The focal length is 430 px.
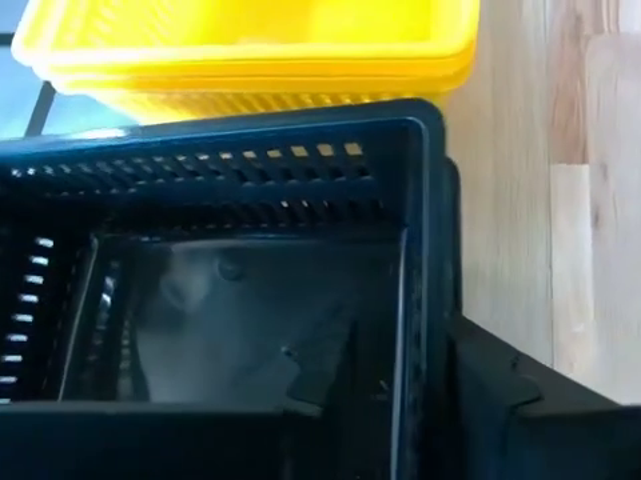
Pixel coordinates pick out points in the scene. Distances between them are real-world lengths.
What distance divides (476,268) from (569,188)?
0.307ft

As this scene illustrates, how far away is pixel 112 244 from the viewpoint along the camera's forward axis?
8.20 inches

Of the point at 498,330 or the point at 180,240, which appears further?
the point at 498,330

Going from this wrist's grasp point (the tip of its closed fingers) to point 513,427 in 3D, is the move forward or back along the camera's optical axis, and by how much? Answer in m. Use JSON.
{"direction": "back", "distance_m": 0.053}

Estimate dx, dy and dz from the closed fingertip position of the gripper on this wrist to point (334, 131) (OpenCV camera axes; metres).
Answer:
(-0.015, -0.053, 0.023)

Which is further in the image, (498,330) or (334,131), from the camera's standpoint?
(498,330)

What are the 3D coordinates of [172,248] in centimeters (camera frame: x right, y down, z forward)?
(-6.7, 0.4, 20.3)

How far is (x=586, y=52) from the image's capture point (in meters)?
0.337

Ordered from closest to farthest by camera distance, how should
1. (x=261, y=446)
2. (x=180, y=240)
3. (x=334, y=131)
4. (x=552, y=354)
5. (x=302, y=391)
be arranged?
1. (x=261, y=446)
2. (x=302, y=391)
3. (x=334, y=131)
4. (x=180, y=240)
5. (x=552, y=354)

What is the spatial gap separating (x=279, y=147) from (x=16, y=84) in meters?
2.257

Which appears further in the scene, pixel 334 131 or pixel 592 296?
pixel 592 296

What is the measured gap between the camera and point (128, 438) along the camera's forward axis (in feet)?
0.116

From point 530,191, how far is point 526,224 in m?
0.027

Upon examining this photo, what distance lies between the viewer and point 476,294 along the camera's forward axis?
0.303 metres

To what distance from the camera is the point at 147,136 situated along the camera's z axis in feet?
0.486

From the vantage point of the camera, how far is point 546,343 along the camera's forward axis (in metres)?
0.282

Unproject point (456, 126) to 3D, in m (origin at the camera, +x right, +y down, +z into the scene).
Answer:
(0.111, -0.094, 0.347)

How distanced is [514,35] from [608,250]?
20.0 cm

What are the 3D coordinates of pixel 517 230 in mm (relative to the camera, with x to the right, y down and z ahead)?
(146, -7, 309)

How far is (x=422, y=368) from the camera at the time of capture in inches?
3.65

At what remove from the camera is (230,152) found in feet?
0.487

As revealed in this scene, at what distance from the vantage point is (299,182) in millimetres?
158

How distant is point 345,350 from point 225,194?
112 mm

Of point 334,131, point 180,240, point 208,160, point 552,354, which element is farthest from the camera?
point 552,354

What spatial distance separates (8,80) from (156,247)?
2.227m

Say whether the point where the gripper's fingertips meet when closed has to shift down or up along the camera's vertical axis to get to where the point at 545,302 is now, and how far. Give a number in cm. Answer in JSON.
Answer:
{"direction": "down", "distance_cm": 2.3}

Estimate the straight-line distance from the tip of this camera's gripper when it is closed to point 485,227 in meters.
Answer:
0.235
